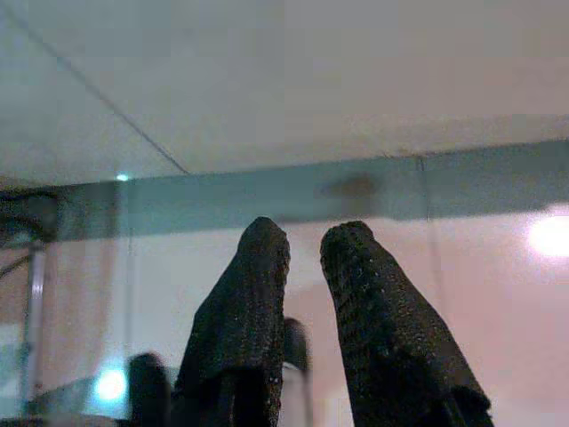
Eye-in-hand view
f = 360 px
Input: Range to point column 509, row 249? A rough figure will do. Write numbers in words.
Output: twenty-five inches
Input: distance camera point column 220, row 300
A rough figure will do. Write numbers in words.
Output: three inches
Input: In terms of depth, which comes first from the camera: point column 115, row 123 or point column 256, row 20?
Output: point column 256, row 20
